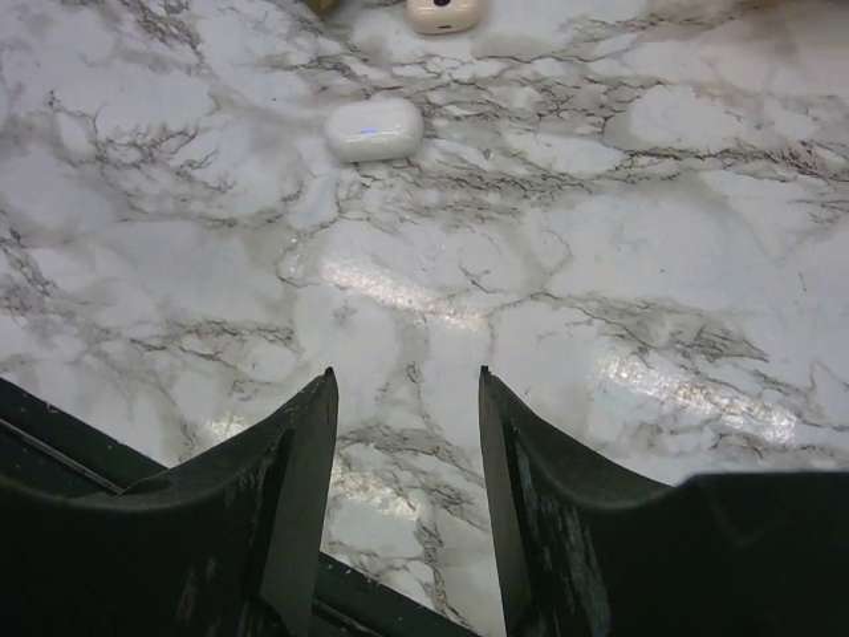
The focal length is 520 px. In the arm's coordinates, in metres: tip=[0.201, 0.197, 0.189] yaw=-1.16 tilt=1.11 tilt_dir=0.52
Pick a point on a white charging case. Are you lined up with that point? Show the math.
White charging case: pixel (373, 129)
Going straight down, the gripper lands at: (478, 416)
Offset right in the picture ≈ -0.062 m
Offset up in the picture ≈ 0.189 m
Picture right, in the arm's axes = (cos(yaw), sin(yaw)) = (cos(-1.16), sin(-1.16)) = (0.399, -0.917)
Picture up, in the arm's axes = (-sin(yaw), cos(yaw)) = (0.917, 0.399)
Move = offset right × picture right + offset up × picture up = -0.062 × (0.399, -0.917) + 0.189 × (0.917, 0.399) = (0.149, 0.132) m
New position = tip + move = (0.201, 0.197) + (0.149, 0.132) = (0.350, 0.329) m
Length of the move = √(0.149² + 0.132²) = 0.199 m
Lined up (within 0.02 m)? 0.199 ≥ 0.02, so no
